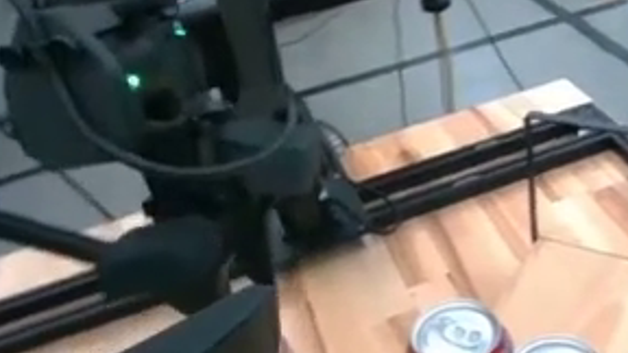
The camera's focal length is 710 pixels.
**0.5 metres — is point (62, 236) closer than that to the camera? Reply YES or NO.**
NO

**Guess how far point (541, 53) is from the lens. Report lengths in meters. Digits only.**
2.764

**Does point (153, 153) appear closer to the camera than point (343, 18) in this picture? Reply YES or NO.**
YES

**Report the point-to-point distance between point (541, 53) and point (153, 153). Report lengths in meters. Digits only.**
2.600

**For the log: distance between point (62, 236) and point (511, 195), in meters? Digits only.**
0.455

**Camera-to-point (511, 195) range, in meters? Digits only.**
0.768

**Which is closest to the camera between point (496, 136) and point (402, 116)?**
point (496, 136)

